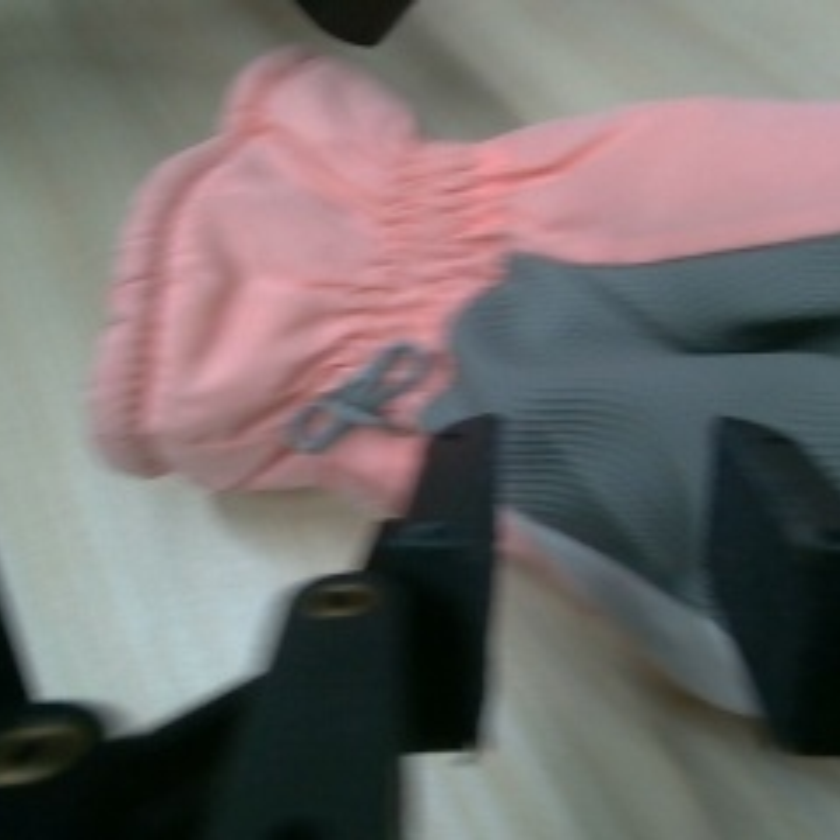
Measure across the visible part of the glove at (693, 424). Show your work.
Actual span ≈ 9.3 cm
Endpoints: (672, 671), (721, 103)
Apparent span = sqrt((721 - 672)^2 + (671 - 103)^2) = 570 px
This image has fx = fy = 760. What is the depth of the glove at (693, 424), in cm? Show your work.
Depth = focal length * actual span / apparent span = 760 * 9.3 / 570 = 12.4 cm
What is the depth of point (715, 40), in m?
0.21
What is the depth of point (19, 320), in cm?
19.4
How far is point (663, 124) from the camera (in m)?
0.13
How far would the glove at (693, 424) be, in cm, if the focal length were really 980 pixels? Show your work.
Depth = focal length * actual span / apparent span = 980 * 9.3 / 570 = 16.0 cm
